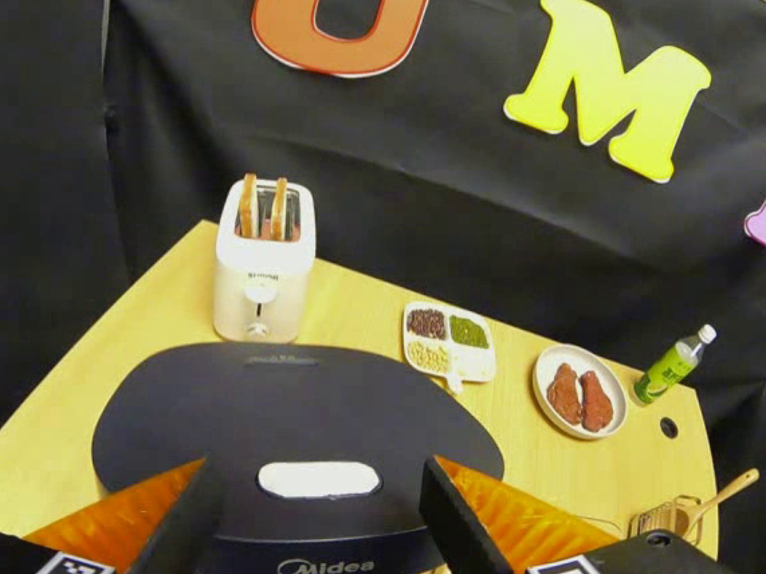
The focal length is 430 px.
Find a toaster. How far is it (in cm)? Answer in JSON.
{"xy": [263, 268], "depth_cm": 45.1}
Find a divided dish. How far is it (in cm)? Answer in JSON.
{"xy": [447, 338], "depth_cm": 62.4}
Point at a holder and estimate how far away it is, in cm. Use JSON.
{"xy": [663, 517], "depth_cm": 35.0}
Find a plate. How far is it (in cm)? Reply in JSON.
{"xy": [580, 409], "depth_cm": 54.5}
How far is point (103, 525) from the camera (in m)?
0.092
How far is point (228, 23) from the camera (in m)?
0.547
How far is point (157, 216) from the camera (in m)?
0.821
